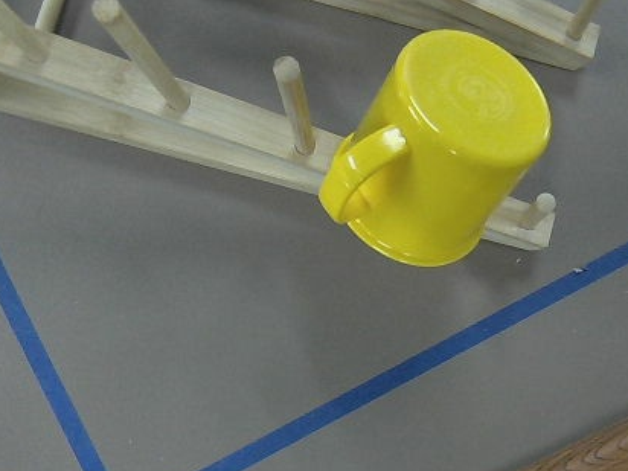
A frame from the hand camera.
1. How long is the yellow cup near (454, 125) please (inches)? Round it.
It comes to about 4 inches.
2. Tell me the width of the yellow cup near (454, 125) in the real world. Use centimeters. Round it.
Something like 6 centimeters.
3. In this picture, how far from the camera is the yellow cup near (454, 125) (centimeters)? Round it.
Maybe 26 centimeters.
